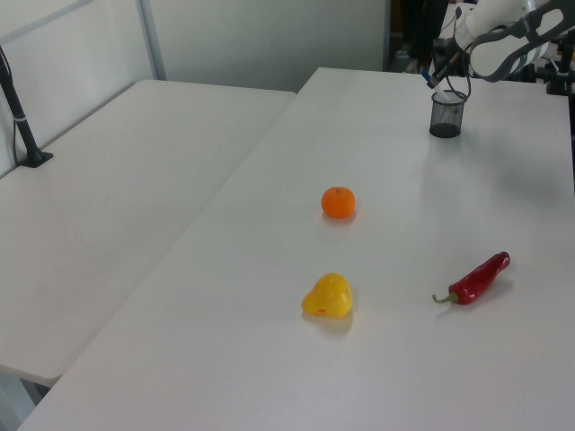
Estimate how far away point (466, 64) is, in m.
1.30
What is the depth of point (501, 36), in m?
1.07
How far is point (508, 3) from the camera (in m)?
1.11
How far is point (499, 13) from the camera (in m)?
1.13
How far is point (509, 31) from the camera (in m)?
1.05
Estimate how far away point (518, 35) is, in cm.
104.2
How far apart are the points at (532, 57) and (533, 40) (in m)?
0.12
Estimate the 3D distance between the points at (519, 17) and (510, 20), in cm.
2.0
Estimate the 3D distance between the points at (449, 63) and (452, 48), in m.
0.04
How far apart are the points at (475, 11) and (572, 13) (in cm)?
25.9
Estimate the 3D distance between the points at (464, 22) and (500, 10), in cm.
10.3
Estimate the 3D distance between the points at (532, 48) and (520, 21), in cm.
5.4
